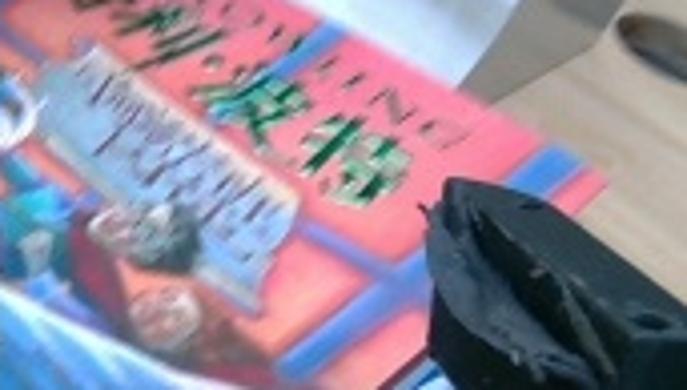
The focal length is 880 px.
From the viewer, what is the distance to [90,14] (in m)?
0.212

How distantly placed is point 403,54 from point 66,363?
0.710ft

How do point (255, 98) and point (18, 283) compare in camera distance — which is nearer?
point (18, 283)

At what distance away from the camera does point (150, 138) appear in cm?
18.5

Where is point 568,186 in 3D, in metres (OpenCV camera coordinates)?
(0.045, -0.002, 0.196)

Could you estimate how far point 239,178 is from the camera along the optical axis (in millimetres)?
181

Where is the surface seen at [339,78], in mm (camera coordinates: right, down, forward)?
(-2, -28, 211)

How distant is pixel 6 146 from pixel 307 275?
0.222 feet

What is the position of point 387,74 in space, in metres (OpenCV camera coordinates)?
(0.009, -0.029, 0.214)

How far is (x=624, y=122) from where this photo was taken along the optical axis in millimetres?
349

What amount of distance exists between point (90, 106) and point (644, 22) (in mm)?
290

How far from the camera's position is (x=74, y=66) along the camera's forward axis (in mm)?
196

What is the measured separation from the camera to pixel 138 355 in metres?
0.146

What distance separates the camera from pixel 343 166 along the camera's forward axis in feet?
0.622

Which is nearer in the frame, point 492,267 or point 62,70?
point 492,267

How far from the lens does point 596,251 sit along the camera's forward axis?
0.294 ft

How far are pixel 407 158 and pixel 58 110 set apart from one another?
7.6cm

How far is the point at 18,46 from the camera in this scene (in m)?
0.196

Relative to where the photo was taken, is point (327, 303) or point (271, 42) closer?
point (327, 303)

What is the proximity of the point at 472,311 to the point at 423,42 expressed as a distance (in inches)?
10.15

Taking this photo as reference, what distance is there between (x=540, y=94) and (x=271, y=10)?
146mm

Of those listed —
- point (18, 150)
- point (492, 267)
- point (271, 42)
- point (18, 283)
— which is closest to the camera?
point (492, 267)

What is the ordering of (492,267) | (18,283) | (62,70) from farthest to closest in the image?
(62,70), (18,283), (492,267)
